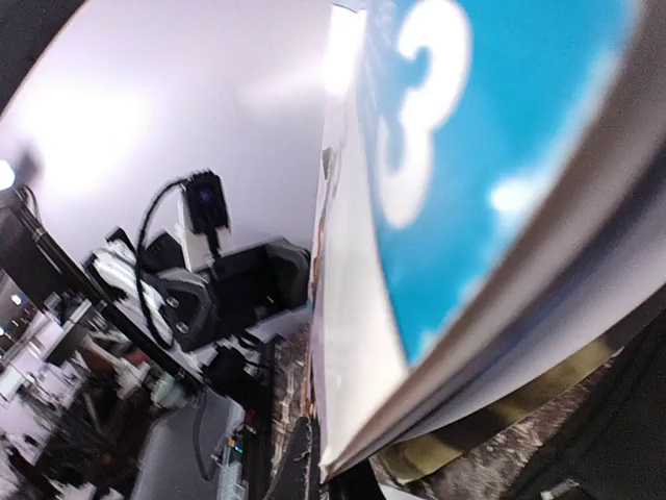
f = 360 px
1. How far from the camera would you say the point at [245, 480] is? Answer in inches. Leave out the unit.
19.9
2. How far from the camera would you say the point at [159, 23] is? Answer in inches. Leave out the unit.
23.1
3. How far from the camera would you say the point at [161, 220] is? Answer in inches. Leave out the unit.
29.5
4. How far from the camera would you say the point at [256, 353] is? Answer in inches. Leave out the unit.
34.0
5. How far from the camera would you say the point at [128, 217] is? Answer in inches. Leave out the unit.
28.9
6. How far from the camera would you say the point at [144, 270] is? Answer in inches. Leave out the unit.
13.6
